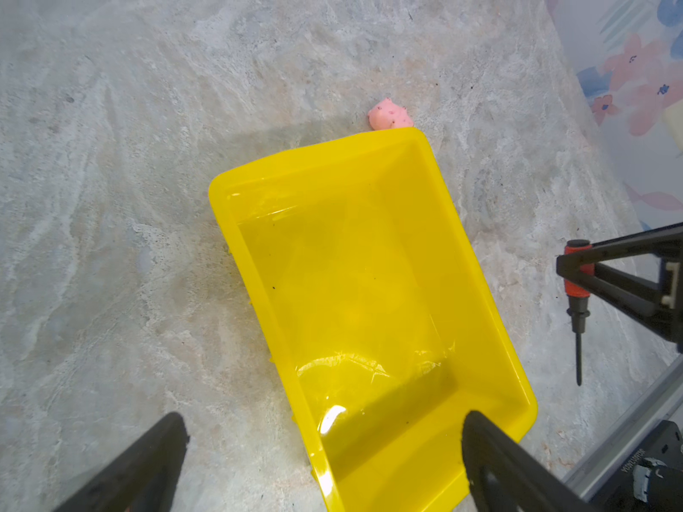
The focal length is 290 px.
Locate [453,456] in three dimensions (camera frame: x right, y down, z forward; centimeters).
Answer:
(8.2, 13.8, 21.4)

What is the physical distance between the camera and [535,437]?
1.057 ft

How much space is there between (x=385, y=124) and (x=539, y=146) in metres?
0.270

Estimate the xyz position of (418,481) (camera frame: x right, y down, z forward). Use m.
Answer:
(0.053, 0.149, 0.203)

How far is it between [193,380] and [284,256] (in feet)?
0.376

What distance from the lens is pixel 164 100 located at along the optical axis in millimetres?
242

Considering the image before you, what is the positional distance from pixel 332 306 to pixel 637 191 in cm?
62.0

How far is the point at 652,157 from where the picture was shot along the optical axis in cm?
51.7

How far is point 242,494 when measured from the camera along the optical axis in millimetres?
208

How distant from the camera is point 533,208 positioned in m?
0.398

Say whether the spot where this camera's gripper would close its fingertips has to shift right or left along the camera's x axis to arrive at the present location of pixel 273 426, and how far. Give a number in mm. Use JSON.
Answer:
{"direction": "left", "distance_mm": 49}

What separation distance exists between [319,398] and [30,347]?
0.671 feet

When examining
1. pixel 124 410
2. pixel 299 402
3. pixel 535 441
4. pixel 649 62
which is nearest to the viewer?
pixel 299 402

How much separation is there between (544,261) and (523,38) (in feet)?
1.097

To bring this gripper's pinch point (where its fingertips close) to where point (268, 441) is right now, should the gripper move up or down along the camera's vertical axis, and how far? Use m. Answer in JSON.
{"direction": "down", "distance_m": 0.085}

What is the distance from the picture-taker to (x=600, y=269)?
23.6 centimetres

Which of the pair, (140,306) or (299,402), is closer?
(299,402)

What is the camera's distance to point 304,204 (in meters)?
0.264

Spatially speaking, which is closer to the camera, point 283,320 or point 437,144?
point 283,320

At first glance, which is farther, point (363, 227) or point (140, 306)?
point (363, 227)

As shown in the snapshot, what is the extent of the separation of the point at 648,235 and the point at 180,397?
338 mm

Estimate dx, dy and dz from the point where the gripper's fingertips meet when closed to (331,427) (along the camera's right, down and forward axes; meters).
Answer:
(-0.003, 0.081, 0.144)

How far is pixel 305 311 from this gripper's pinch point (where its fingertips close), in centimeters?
15.7

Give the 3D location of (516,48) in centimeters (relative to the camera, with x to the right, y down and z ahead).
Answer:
(26.4, -29.5, 45.7)

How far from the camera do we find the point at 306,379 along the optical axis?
23.7 centimetres

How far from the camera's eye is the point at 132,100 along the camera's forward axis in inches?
9.16

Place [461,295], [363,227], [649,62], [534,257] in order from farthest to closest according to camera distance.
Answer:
1. [649,62]
2. [534,257]
3. [363,227]
4. [461,295]
